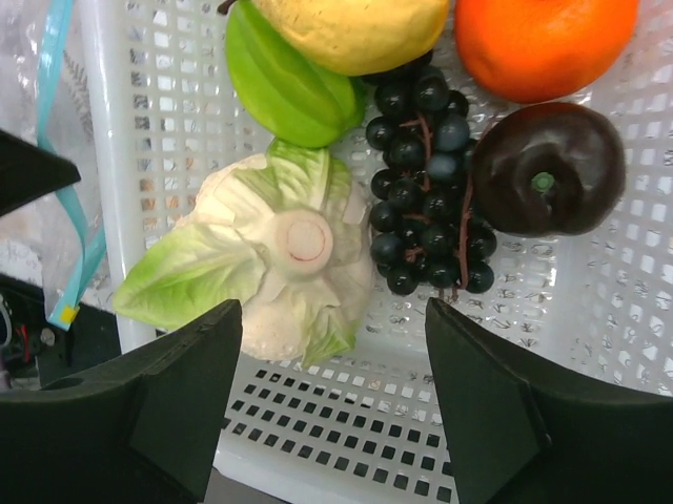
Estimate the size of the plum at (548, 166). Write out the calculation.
Real size ~ 5.5 cm
Edge pixels: (545, 103), (552, 234)
Size in the image = sqrt((552 - 545)**2 + (234 - 103)**2) = 131 px
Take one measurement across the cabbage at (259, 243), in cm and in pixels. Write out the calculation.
Real size ~ 11.0 cm
Edge pixels: (179, 220), (373, 278)
Size in the image = sqrt((373 - 179)**2 + (278 - 220)**2) = 202 px
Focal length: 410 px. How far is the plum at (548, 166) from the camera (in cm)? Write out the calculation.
Depth = focal length * real size / size in the image = 410 * 5.5 / 131 = 17.2 cm
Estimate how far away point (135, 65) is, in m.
0.199
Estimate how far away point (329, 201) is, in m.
0.218
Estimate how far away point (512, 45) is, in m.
0.165
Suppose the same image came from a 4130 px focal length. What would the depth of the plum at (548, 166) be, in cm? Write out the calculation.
Depth = focal length * real size / size in the image = 4130 * 5.5 / 131 = 173.4 cm
